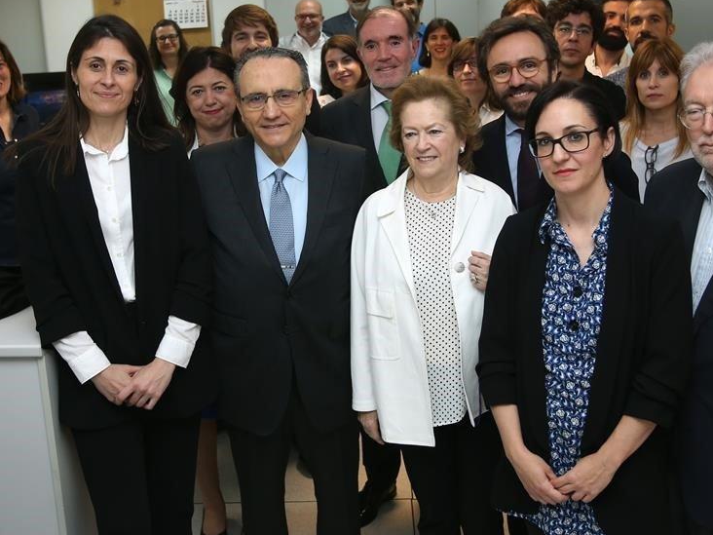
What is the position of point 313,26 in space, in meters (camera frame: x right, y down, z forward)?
(-0.27, -1.47, 5.49)

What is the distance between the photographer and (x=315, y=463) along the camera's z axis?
243cm

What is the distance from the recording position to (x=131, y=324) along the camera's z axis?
7.14 feet

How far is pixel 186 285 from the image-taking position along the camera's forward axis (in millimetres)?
2201

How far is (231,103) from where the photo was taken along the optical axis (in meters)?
2.89

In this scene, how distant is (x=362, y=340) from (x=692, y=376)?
2.57ft

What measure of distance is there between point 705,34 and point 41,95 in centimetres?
430

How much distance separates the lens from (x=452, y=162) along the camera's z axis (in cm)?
220

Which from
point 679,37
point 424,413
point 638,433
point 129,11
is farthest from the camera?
point 129,11

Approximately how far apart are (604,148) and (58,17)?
8644 millimetres

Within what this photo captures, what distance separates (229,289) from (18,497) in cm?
73

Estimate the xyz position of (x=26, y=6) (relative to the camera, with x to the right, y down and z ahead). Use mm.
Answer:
(-3490, -2762, 9418)

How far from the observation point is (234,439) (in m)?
2.43

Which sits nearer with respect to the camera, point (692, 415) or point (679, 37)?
point (692, 415)

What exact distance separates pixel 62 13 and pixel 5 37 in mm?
685

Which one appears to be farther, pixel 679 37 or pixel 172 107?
pixel 679 37

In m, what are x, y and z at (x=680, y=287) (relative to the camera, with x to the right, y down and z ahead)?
(0.65, 0.04, 1.81)

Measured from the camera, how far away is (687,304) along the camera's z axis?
1813 mm

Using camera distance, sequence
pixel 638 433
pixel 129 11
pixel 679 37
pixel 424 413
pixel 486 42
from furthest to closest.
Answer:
pixel 129 11, pixel 679 37, pixel 486 42, pixel 424 413, pixel 638 433

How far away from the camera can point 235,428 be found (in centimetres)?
239

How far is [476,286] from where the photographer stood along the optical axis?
2144 mm

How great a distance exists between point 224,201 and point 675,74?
1.54 m
